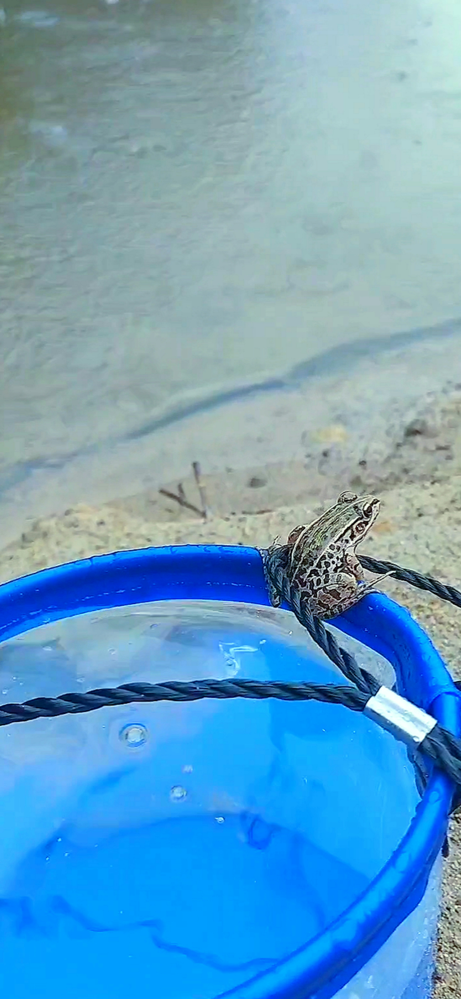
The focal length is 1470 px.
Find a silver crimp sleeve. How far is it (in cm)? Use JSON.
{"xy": [399, 716], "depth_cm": 58.0}
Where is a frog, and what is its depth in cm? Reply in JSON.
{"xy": [331, 556], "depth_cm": 68.9}
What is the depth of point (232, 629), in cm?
77.0
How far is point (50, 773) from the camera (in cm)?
77.8
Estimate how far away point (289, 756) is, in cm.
75.9
